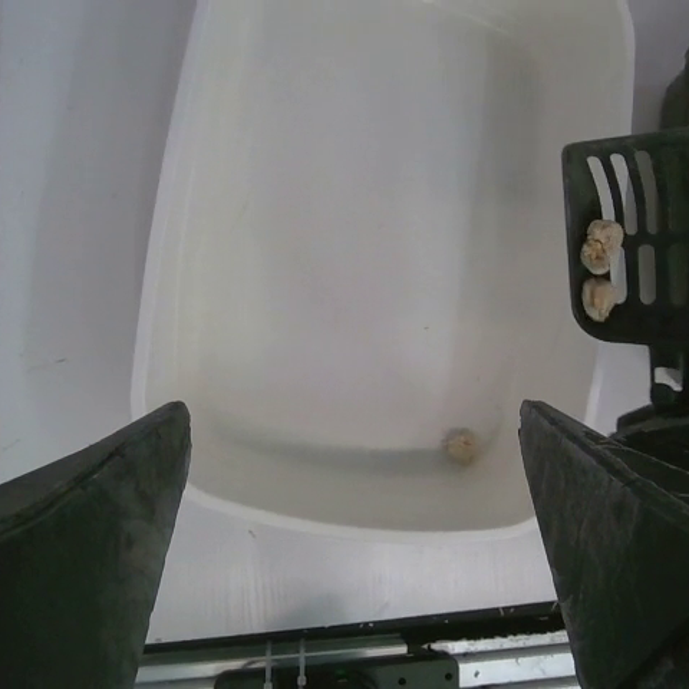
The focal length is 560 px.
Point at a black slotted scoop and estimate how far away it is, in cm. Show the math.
Pixel: (673, 237)
Edge pixels: (674, 129), (687, 350)
Span in the image = √((687 - 674)² + (350 - 129)²) = 221 px
Actual span ≈ 11.1 cm
Distance = focal length × actual span / span in the image = 560 × 11.1 / 221 = 28.1 cm
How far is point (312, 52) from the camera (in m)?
0.474
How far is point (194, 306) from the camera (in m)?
0.439
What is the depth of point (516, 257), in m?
0.499
